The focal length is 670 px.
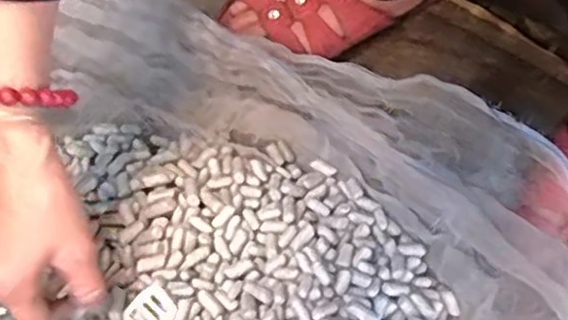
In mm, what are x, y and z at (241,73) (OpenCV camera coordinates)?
(-31, -63, 498)

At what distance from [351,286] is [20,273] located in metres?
0.203

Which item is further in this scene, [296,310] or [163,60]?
[163,60]

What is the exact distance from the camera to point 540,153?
0.441 metres

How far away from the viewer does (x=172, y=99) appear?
1.760ft

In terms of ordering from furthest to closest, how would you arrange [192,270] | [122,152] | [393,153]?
[122,152] → [192,270] → [393,153]

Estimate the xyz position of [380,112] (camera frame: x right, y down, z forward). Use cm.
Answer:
(6.8, -3.4, 47.5)

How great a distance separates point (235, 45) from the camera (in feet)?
1.528

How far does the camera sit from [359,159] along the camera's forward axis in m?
0.493

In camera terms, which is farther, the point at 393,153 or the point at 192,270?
the point at 192,270

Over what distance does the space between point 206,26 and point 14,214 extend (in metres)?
0.195

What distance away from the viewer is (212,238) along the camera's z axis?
0.465m

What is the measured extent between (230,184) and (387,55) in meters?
0.172

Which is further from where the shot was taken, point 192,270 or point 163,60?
point 163,60

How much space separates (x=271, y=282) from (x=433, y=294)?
11.4cm

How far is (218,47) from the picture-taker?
1.598ft

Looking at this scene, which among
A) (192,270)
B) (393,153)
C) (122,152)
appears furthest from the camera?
(122,152)

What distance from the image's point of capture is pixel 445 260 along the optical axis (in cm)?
45.8

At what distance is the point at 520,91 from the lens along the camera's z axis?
534 mm

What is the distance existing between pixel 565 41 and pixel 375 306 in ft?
0.940

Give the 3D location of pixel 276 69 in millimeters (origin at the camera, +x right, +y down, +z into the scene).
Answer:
(-5, -61, 457)

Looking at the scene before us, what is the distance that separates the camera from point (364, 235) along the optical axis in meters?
0.472

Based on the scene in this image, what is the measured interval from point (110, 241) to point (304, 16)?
222 mm
